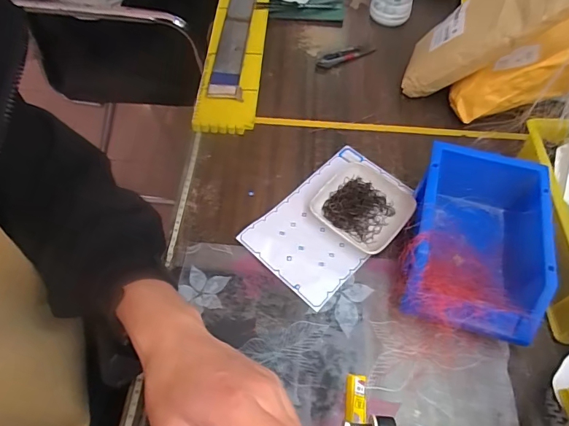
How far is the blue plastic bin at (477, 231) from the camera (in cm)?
42.6
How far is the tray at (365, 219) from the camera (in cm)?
47.8
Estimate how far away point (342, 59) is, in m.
0.634
